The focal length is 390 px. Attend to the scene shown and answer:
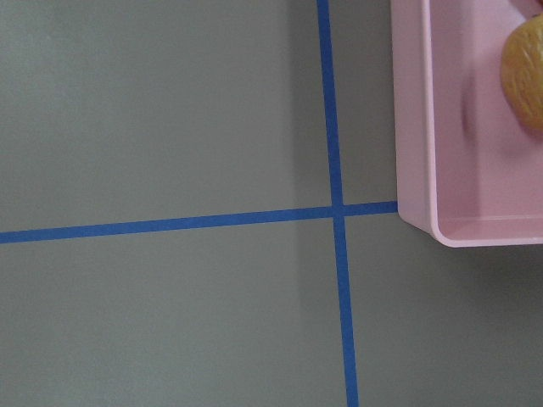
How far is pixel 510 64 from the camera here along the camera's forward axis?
311 millimetres

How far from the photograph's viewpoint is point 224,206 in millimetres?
349

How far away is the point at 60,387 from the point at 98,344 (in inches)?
2.10

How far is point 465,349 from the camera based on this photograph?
0.346m

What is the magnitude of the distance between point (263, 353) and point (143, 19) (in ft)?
1.029

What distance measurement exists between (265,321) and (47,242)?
0.207 metres

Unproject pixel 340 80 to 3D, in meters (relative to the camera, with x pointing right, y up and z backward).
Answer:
(0.060, 0.110, -0.345)

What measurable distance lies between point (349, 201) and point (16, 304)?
1.024ft

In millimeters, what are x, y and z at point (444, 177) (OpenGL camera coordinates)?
(149, 24, -342)

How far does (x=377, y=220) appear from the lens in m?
0.346

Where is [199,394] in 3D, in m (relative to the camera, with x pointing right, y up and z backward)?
(-0.064, -0.168, -0.351)

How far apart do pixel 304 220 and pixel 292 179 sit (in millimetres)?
38

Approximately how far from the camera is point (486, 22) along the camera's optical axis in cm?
33.9

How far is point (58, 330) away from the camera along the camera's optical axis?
0.354 meters

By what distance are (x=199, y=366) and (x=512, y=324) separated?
0.279 m

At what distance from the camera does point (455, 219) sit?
34.2 centimetres

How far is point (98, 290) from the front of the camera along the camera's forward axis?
35.2 cm

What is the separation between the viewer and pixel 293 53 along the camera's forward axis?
34.6 centimetres
